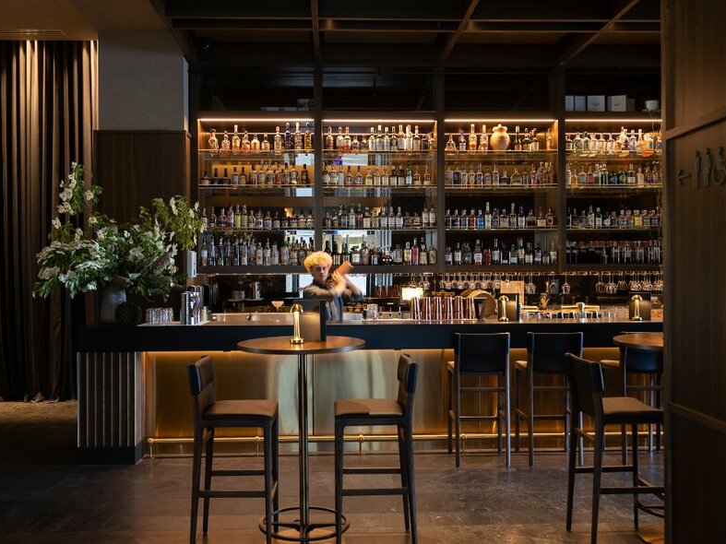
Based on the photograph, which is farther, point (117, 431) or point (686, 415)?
point (117, 431)

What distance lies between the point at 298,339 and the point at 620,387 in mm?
3034

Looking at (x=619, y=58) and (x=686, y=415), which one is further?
(x=619, y=58)

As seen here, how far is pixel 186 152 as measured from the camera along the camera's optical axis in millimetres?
7293

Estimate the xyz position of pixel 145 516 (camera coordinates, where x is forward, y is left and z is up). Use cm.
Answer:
(443, 128, -144)

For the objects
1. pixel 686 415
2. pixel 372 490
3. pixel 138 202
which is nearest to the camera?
pixel 686 415

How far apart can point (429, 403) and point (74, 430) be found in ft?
10.9

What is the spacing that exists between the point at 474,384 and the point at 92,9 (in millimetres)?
4491

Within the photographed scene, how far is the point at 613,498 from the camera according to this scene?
186 inches

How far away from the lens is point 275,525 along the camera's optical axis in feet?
13.3

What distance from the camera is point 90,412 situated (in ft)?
18.6

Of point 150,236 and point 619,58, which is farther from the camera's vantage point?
point 619,58

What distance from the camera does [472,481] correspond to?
512 cm

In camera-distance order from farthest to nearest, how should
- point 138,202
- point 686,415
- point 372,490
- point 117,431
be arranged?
point 138,202
point 117,431
point 372,490
point 686,415

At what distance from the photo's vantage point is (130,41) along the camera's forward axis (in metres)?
7.11

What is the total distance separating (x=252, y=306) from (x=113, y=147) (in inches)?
86.3

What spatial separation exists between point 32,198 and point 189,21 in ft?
9.95

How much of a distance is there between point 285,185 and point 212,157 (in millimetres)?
817

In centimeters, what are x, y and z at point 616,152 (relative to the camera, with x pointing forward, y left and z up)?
(815, -273, 129)

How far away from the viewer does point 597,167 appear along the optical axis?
27.1ft

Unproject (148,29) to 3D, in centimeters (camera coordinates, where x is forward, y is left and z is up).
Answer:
(701, 199, 226)

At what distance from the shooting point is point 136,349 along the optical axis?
5.67 m

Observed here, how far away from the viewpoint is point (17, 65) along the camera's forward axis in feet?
27.4
